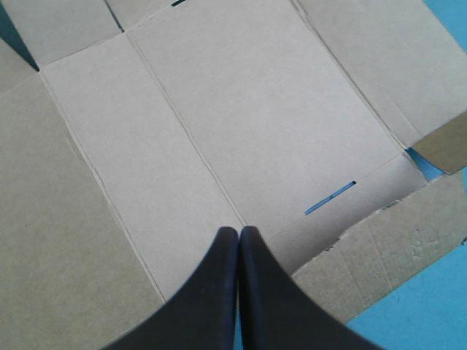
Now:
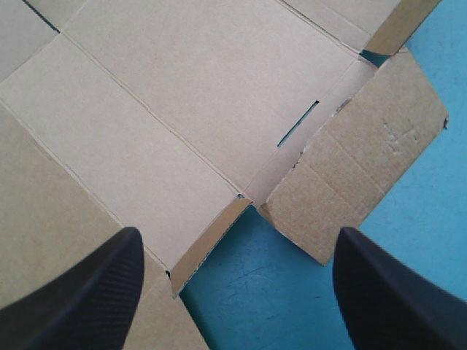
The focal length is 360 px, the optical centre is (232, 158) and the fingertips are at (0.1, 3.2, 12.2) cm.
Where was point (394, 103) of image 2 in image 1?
[431, 214]
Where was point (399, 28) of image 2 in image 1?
[457, 147]
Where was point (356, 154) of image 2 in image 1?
[383, 251]
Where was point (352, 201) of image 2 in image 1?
[363, 291]
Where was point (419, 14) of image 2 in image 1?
out of view
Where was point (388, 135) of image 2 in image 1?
[415, 241]
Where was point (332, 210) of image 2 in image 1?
[344, 295]
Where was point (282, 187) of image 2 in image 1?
[311, 265]
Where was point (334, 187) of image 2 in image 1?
[354, 276]
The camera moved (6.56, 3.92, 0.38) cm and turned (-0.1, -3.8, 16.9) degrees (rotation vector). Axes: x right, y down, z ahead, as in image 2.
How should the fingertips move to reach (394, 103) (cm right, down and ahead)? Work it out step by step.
Same point in image 1: (431, 214)
Lens distortion: small
Corrected for the turn = (431, 214) rotated by (0.1, 3.8, -16.9) degrees = (471, 149)
Shift in x = 471 - 394 = 77 px
Pixels from centre = 471 - 232 = 239 px
Depth = (focal length × move right - pixels from centre × move ahead) / shift = (360 × 6.56 - 239 × 0.38) / 77 = (2361.6 - 90.82) / 77 = 2270.78 / 77 = 29.5 cm
Right of the camera ≈ 13.1 cm
Down from the camera ≈ -4.4 cm
Offset = (right, down, depth) - fingertips = (13.1, -4.4, 29.5) - (0.1, 3.2, 12.2) = (13.0, -7.6, 17.3) cm
Between the fingers? no
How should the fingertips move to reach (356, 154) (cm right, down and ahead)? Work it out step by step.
Same point in image 1: (383, 251)
Lens distortion: small
Corrected for the turn = (383, 251) rotated by (0.1, 3.8, -16.9) degrees = (433, 200)
Shift in x = 433 - 356 = 77 px
Pixels from centre = 433 - 232 = 201 px
Depth = (focal length × move right - pixels from centre × move ahead) / shift = (360 × 6.56 - 201 × 0.38) / 77 = (2361.6 - 76.38) / 77 = 2285.22 / 77 = 29.7 cm
Right of the camera = (x - centre x) × depth / focal length = (356 - 232) × 29.7 / 360 = 10.2 cm
Down from the camera = (y - centre y) × depth / focal length = (154 - 158) × 29.7 / 360 = -0.3 cm
Offset = (right, down, depth) - fingertips = (10.2, -0.3, 29.7) - (0.1, 3.2, 12.2) = (10.1, -3.5, 17.5) cm
Between the fingers? no
